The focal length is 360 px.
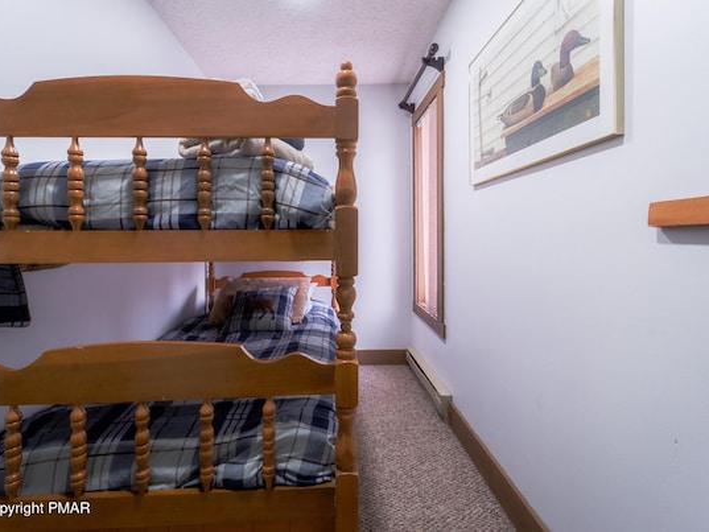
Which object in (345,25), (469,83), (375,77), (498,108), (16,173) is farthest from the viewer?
(375,77)

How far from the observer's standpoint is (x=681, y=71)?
724 mm

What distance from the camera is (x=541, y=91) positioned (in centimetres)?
117

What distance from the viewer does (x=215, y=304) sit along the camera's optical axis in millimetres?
2414

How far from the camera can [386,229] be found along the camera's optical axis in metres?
3.17

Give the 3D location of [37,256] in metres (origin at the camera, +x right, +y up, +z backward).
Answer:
(-0.73, 0.02, -0.82)

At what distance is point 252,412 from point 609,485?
97cm

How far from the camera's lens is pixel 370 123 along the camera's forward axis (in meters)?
3.11

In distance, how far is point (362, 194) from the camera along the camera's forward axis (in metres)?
3.13

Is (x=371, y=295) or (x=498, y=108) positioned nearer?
(x=498, y=108)

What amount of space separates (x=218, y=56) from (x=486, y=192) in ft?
6.97

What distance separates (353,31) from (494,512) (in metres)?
2.62

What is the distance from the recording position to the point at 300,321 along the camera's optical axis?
2.33m

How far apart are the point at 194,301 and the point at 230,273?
437 millimetres

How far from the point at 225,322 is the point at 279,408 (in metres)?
1.36

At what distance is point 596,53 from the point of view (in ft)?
3.04

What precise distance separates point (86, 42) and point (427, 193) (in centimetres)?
221

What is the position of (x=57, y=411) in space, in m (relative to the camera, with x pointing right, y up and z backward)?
(-0.93, -0.45, -1.12)

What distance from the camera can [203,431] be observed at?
2.84ft

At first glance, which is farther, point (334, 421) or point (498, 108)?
point (498, 108)

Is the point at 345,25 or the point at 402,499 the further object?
the point at 345,25

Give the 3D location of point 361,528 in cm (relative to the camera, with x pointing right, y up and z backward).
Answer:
(2, -100, -137)

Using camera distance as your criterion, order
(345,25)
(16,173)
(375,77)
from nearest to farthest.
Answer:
1. (16,173)
2. (345,25)
3. (375,77)
